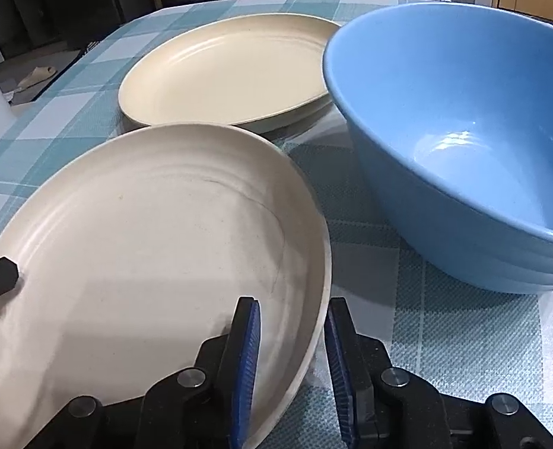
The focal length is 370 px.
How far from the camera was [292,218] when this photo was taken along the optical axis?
0.519 ft

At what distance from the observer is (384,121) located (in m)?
0.180

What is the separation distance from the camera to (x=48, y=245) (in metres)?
0.189

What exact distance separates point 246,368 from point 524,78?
230 millimetres

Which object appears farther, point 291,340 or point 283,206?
point 283,206

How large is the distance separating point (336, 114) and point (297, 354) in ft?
0.633

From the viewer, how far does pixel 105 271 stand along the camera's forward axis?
171 millimetres

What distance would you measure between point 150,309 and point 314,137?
0.161 meters

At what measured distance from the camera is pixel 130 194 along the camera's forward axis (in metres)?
0.205

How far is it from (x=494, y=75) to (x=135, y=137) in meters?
0.234

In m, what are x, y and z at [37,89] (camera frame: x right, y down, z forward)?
(-1.374, -0.754, 1.633)

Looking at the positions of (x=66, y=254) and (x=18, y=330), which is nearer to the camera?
(x=18, y=330)

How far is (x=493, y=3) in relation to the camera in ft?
5.574

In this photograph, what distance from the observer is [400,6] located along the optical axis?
0.549 feet

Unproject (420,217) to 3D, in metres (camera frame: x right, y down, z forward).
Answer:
(0.045, -0.002, 0.107)

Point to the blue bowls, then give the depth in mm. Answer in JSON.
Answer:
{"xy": [511, 148], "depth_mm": 197}

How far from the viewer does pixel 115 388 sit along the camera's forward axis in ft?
0.435

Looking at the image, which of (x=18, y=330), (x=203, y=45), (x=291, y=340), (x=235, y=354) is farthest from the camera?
(x=203, y=45)
